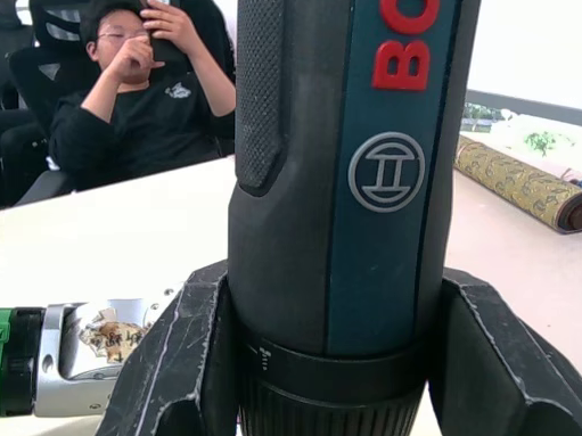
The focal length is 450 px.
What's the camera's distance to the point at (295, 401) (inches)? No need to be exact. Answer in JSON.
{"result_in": 3}
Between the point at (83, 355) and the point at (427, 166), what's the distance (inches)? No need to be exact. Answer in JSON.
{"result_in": 8}
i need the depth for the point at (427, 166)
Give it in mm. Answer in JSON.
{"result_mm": 64}
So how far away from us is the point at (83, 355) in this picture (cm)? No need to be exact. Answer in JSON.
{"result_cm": 21}
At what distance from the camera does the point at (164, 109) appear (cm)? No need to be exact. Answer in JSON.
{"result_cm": 110}
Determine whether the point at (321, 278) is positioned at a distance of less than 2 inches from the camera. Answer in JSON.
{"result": false}
